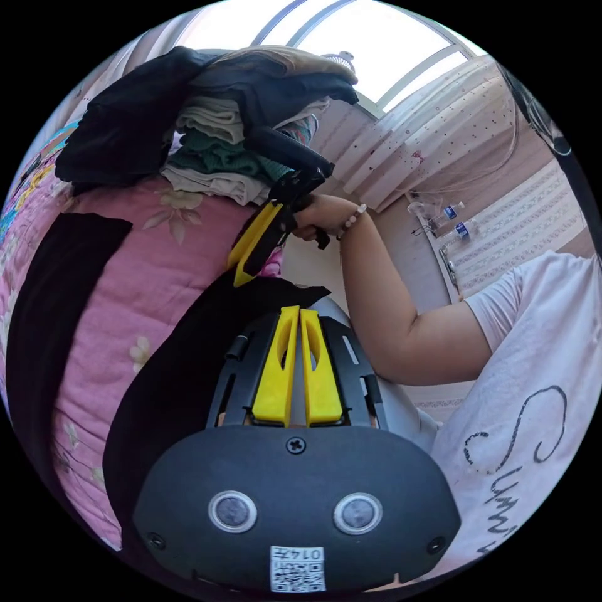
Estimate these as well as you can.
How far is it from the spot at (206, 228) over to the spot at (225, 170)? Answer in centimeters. I'd say 13.5 centimeters.
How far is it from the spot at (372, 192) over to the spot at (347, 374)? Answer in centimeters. I'd say 158.1 centimeters.
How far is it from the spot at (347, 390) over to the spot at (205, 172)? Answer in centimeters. I'd say 44.8 centimeters.
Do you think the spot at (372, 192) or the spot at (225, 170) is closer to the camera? Closer: the spot at (225, 170)
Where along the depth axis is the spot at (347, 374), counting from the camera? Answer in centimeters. 7.6 centimeters, roughly.
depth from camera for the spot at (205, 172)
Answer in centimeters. Depth: 27.9 centimeters.
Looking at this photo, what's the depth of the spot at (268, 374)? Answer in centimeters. It's 7.5 centimeters away.
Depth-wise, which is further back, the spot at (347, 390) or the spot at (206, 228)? The spot at (206, 228), it's more distant.
